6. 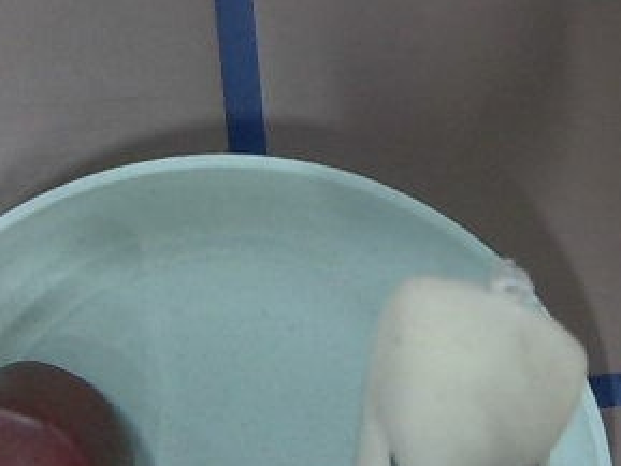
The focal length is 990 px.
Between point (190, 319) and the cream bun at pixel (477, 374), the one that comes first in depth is the cream bun at pixel (477, 374).
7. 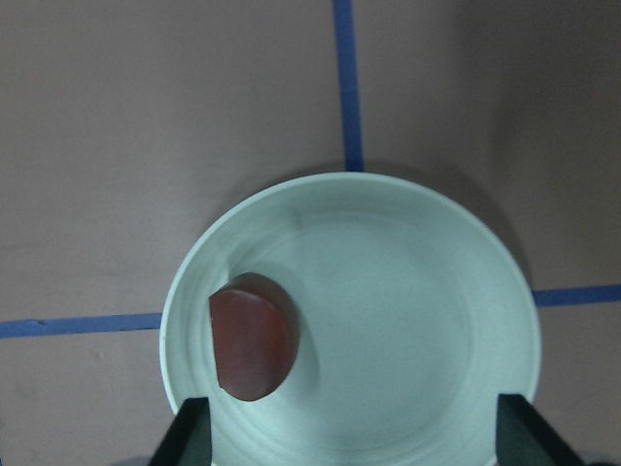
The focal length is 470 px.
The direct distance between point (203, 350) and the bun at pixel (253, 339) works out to 5.1 cm.
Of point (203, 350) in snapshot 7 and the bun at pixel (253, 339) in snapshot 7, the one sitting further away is point (203, 350) in snapshot 7.
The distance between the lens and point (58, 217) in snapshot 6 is 25.3 cm.
